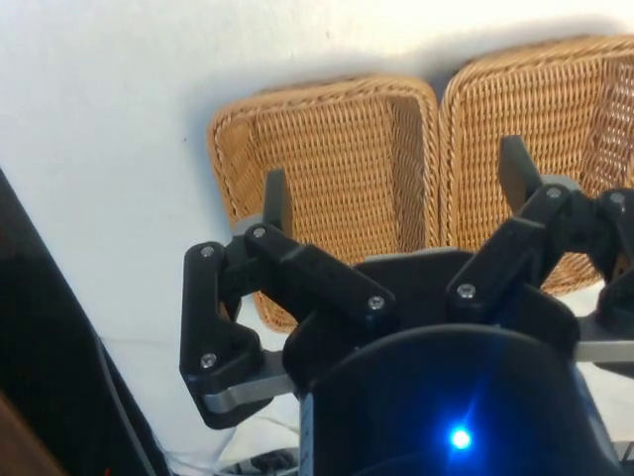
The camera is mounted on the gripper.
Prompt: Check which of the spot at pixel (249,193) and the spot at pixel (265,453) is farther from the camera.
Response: The spot at pixel (265,453).

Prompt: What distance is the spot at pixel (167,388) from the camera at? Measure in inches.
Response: 33.2 inches.

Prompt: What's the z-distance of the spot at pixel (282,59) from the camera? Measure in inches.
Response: 20.7 inches.

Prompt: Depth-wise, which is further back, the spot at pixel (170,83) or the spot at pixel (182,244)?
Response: The spot at pixel (182,244).

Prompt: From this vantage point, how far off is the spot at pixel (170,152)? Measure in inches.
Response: 22.9 inches.

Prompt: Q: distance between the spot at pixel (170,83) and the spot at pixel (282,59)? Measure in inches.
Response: 4.0 inches.

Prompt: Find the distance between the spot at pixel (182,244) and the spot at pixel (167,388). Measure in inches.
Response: 10.8 inches.

